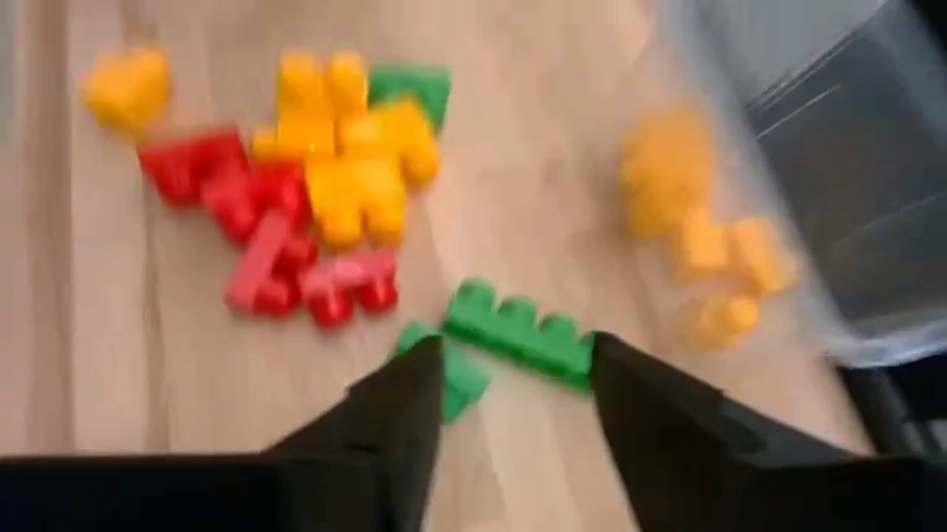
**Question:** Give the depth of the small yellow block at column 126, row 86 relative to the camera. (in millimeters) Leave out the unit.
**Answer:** 327

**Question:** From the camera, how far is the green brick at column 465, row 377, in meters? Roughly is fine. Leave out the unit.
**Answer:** 0.31

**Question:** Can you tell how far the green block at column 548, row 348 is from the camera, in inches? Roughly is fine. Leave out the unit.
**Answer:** 13

